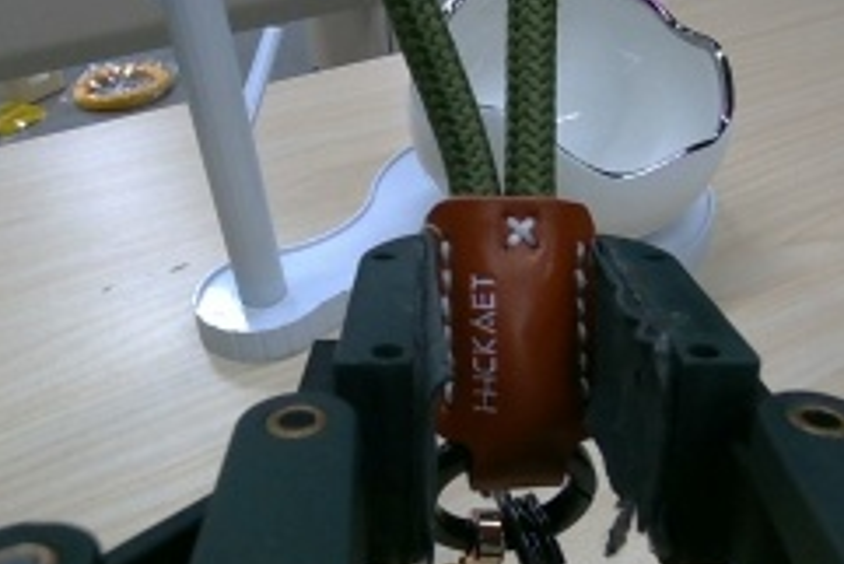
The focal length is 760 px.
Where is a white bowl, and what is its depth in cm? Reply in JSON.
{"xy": [646, 103], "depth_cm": 36.5}
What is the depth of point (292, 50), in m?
1.66
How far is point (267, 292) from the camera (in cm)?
31.1
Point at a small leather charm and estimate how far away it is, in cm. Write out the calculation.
Position in the image: (509, 239)
Edge pixels: (511, 197), (511, 488)
Size in the image = 488 - 197 = 291 px
Real size ≈ 3.6 cm
Distance from the camera = focal length × real size / size in the image = 760 × 3.6 / 291 = 9.4 cm
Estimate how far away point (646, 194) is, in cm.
28.7
